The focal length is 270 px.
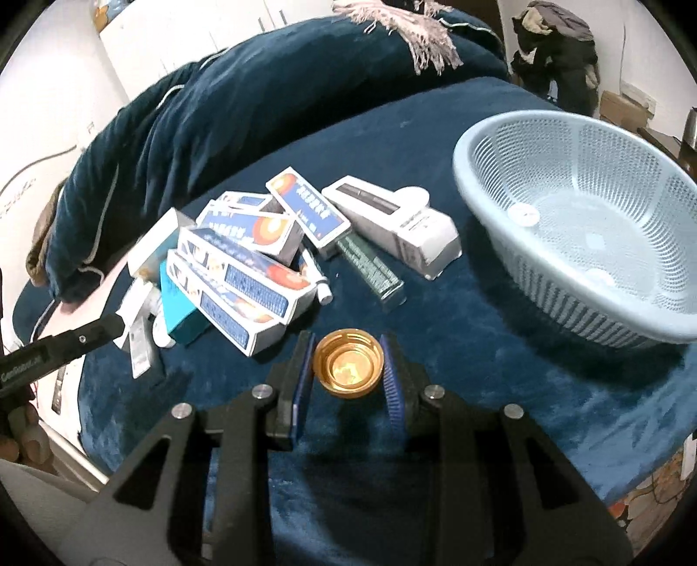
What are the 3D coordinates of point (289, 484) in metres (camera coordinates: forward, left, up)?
(0.127, 0.034, -0.126)

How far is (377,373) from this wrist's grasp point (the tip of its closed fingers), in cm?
3.1

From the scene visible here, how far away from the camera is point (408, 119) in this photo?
0.439 metres

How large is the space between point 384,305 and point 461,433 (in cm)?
12.6

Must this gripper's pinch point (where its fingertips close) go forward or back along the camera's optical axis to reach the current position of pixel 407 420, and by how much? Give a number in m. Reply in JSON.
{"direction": "back", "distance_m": 0.061}

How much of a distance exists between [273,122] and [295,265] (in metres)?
0.415

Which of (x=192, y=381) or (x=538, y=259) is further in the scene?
(x=192, y=381)

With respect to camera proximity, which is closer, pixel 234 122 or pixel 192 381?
pixel 192 381

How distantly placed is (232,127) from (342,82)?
25.2 centimetres

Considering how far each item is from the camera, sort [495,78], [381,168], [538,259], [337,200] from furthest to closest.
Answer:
[495,78] → [381,168] → [337,200] → [538,259]

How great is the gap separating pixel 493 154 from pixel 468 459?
22.4cm

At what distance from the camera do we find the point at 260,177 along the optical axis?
18.23 inches

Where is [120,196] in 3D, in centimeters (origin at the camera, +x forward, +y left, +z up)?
(43.3, 51.5, 19.0)

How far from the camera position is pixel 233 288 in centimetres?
19.4

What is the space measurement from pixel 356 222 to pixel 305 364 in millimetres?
167

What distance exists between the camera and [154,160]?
437 millimetres

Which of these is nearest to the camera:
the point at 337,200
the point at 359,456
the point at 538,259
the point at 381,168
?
the point at 538,259

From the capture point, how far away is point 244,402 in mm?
68

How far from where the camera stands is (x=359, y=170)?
0.356 meters

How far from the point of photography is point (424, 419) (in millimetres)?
70

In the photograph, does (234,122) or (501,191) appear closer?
(501,191)

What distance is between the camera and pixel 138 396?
0.693 ft

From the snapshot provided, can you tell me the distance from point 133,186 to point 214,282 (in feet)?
1.630

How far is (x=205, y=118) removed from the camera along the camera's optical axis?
0.431 metres

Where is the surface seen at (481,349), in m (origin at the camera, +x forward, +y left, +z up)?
(0.146, -0.084, -0.043)

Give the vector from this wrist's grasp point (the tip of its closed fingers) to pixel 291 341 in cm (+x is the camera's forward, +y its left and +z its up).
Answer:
(6.6, 4.1, -1.0)

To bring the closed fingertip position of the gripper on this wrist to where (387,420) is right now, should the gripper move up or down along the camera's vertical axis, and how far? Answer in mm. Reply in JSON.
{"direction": "down", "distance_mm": 45}
